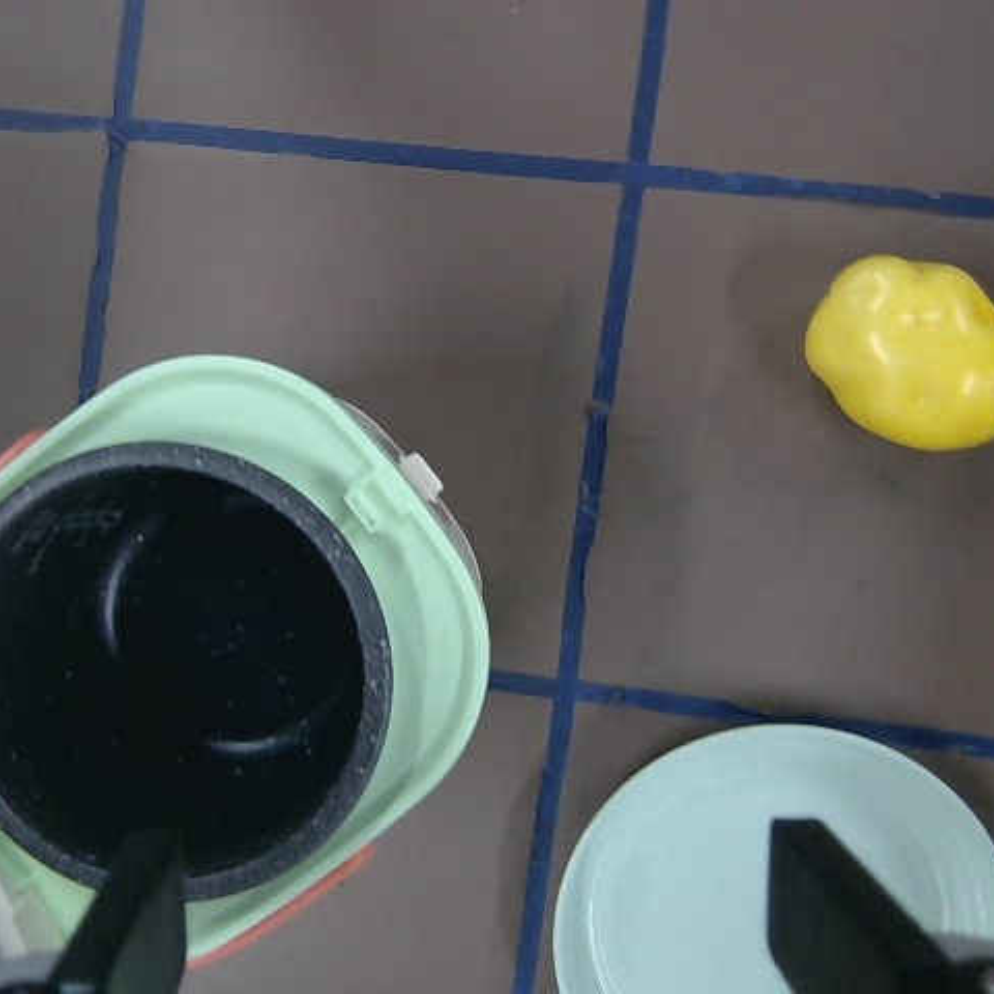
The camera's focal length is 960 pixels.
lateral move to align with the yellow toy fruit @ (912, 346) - right: 7.5 inches
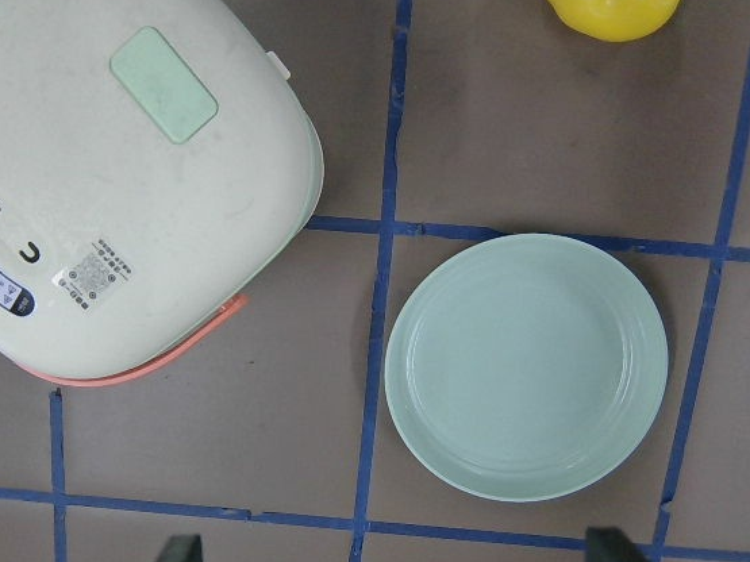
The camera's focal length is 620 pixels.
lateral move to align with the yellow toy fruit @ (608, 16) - right: 5.9 inches
